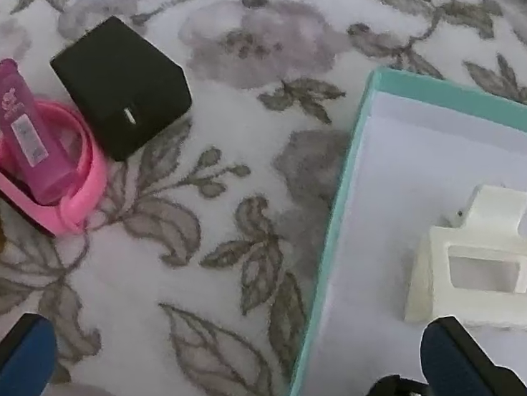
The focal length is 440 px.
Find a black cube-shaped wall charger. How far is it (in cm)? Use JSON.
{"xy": [129, 92], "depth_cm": 16.4}
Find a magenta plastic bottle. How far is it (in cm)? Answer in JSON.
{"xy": [41, 160], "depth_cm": 15.9}
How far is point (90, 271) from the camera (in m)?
0.169
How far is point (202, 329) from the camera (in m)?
0.158
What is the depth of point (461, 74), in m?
0.190
